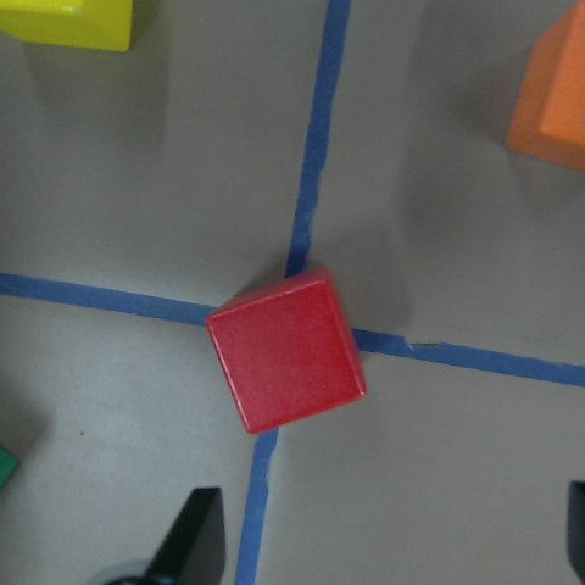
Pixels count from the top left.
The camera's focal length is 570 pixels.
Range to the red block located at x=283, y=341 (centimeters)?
Maybe 21.2 cm.
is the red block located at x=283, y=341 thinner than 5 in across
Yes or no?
yes
